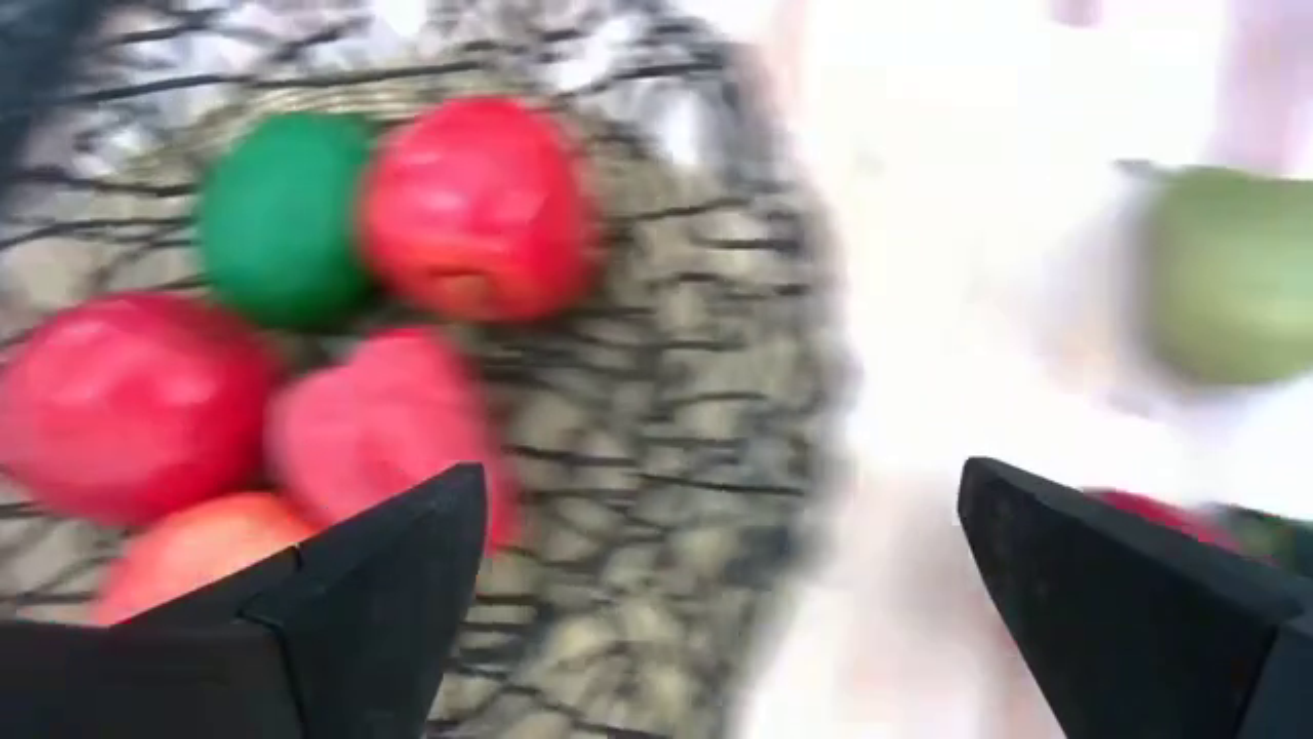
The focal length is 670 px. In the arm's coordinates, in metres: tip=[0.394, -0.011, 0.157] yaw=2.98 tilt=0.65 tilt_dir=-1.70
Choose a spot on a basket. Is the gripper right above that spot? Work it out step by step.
Basket: pixel (678, 512)
Where the gripper would land: (703, 542)
Error right in the image ≈ -0.010 m
Error up in the image ≈ 0.012 m
Image right, in the arm's axes = (cos(yaw), sin(yaw)) = (cos(2.98), sin(2.98)) = (-0.987, 0.161)
Image up, in the arm's axes = (-sin(yaw), cos(yaw)) = (-0.161, -0.987)
Move = error right × image right + error up × image up = -0.010 × (-0.987, 0.161) + 0.012 × (-0.161, -0.987) = (0.008, -0.013) m
Goal = tip + move = (0.394, -0.011) + (0.008, -0.013) = (0.402, -0.024) m
Length of the move = √(0.008² + (-0.013)²) = 0.015 m
Lined up (within 0.02 m)? 0.015 < 0.02, so yes
